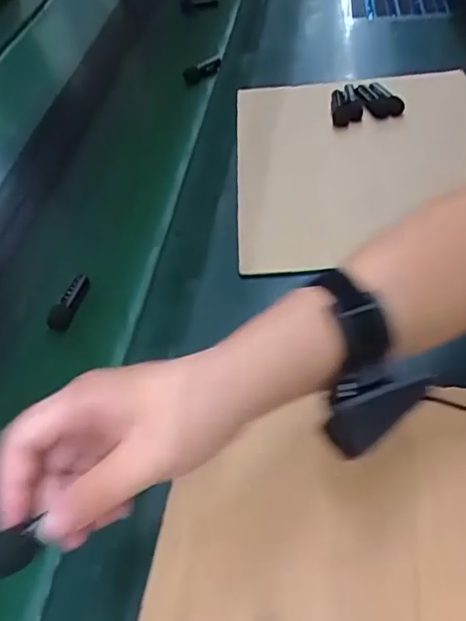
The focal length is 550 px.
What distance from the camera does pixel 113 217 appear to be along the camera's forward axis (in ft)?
4.138

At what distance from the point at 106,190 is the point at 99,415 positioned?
1.038m

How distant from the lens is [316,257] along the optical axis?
808 mm

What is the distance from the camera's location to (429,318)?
1.078 ft

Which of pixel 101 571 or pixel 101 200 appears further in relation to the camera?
pixel 101 200

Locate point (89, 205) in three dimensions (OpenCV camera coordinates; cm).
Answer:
(-30.9, -22.5, 121.5)

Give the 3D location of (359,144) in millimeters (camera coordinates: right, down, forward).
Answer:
(155, -201, 680)

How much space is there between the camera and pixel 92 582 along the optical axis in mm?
347

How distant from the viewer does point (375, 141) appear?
68.0 cm

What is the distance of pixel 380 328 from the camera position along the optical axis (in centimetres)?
30.6

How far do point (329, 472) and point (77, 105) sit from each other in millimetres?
924

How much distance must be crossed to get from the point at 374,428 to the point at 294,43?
2.656ft

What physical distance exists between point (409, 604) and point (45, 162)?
996mm

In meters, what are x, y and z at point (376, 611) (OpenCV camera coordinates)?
(0.092, 0.193, 0.334)

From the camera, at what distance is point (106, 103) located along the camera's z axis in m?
1.096

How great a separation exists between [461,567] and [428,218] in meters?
0.224

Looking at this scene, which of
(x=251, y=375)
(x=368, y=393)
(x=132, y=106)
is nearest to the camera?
(x=251, y=375)

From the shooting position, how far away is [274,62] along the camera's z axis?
0.930 metres

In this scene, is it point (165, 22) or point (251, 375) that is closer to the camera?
point (251, 375)

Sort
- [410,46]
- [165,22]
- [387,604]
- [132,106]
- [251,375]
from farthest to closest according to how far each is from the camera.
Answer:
1. [132,106]
2. [165,22]
3. [410,46]
4. [387,604]
5. [251,375]

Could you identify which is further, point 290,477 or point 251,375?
point 290,477

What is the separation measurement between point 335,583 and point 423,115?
56.0 centimetres

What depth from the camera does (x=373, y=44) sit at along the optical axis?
82.9cm
